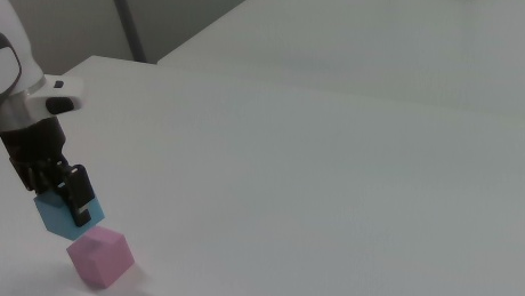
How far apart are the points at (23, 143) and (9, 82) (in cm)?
12.2
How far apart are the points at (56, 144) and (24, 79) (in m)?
0.105
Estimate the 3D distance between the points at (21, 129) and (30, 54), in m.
0.107
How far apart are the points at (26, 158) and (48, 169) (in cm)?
3.7
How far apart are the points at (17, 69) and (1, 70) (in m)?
0.031
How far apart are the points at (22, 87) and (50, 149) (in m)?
0.098
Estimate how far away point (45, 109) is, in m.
0.904
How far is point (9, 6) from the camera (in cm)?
86.5
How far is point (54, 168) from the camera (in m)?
0.948
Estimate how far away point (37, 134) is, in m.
0.920
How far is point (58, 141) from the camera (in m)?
0.949
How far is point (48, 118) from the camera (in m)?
0.942
